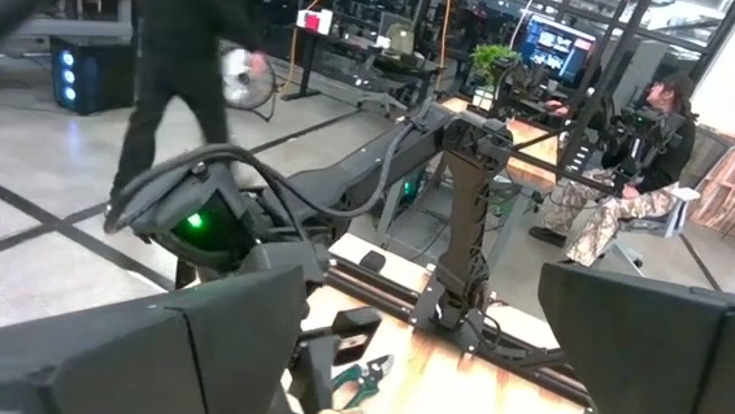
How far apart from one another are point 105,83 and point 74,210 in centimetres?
139.8

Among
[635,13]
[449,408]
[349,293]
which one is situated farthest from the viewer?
[635,13]

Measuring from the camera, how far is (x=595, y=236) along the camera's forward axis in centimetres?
265.2

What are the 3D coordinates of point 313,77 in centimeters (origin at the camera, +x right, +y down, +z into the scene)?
(-61.7, -150.6, 492.6)

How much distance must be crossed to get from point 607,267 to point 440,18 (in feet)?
9.680

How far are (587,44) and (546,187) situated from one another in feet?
5.646

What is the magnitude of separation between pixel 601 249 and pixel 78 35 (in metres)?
3.871

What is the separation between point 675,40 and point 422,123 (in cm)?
462.5

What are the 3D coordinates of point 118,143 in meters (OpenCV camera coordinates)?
(-1.631, -0.418, 2.830)

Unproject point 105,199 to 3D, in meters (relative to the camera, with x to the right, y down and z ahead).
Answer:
(-1.384, -0.041, 2.280)

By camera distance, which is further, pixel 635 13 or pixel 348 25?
pixel 348 25

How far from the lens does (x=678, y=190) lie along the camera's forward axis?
2.465 m

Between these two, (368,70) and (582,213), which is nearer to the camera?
(582,213)

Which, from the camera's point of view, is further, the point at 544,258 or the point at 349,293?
the point at 544,258

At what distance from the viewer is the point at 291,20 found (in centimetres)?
458.7

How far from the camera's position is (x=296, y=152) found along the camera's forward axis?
11.119 ft

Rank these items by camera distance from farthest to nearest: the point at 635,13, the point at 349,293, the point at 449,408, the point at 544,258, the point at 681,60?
the point at 681,60 > the point at 544,258 > the point at 635,13 > the point at 349,293 > the point at 449,408

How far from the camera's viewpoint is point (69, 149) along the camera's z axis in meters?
2.615

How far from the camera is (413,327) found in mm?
737

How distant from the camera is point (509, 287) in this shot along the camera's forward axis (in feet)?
8.032

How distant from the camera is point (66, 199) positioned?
2201 mm

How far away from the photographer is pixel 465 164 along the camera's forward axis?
0.554 metres

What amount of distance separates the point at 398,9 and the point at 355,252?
164.11 inches
